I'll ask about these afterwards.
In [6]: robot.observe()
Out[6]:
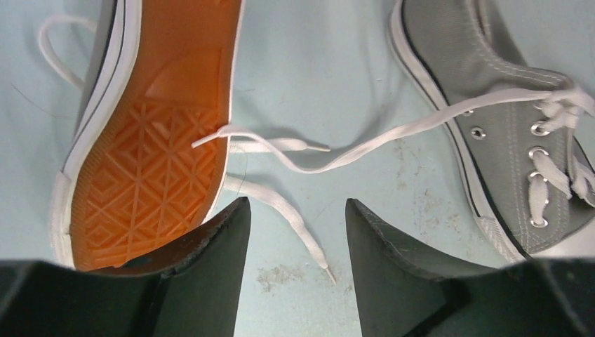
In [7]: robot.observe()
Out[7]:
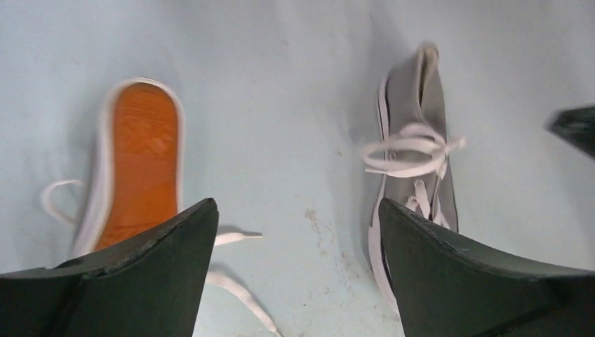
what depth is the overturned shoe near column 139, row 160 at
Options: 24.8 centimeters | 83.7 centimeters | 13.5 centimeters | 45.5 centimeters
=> 24.8 centimeters
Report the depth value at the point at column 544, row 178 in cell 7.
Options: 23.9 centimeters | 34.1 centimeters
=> 34.1 centimeters
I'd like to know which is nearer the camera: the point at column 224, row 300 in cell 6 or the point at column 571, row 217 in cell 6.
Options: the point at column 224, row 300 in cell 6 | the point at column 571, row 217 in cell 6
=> the point at column 224, row 300 in cell 6
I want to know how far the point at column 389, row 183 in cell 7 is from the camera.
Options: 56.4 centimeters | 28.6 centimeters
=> 28.6 centimeters
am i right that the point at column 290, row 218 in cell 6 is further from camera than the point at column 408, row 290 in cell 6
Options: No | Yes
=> Yes
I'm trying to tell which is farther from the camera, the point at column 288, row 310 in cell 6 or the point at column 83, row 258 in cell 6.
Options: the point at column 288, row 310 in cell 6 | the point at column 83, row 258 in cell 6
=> the point at column 288, row 310 in cell 6
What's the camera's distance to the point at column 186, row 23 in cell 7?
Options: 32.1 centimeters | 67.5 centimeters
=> 32.1 centimeters
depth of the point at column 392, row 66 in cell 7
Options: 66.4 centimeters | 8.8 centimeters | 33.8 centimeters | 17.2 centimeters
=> 33.8 centimeters
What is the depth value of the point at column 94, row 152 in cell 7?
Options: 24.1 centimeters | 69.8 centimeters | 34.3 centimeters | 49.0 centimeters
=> 24.1 centimeters
